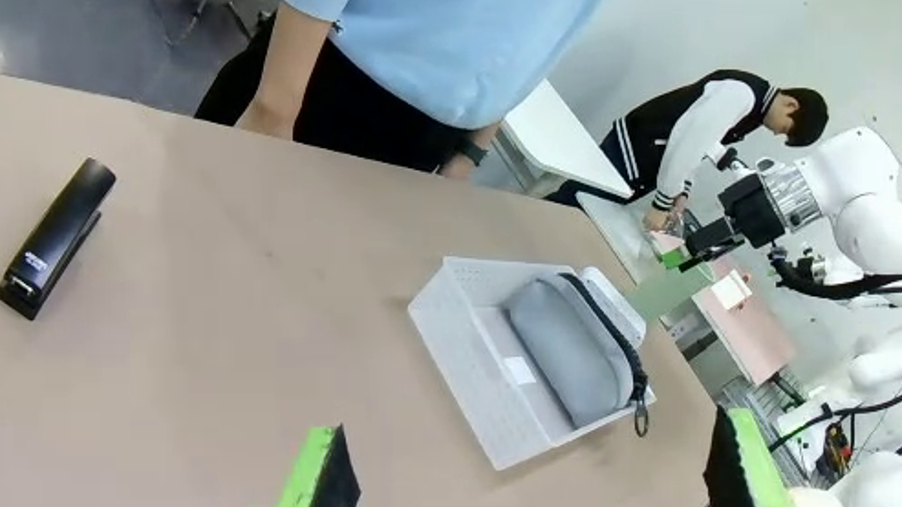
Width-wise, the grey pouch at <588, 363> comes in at 10 cm.
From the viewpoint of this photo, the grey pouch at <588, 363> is 76 cm away.
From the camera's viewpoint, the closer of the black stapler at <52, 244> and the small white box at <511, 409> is the black stapler.
